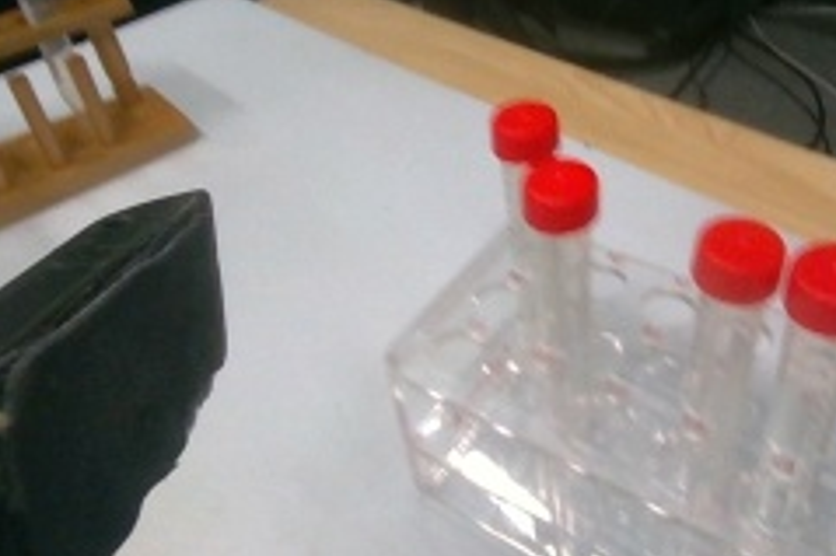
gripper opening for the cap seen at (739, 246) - 18 mm
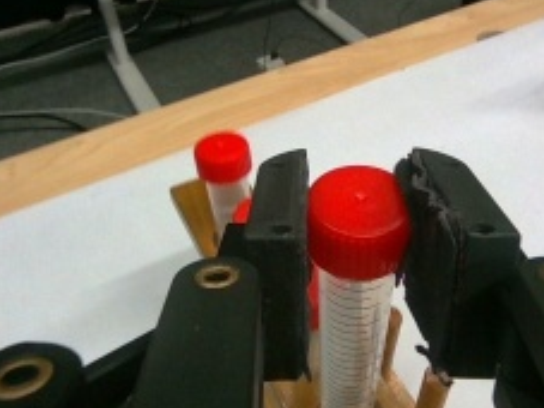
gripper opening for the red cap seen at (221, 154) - 20 mm
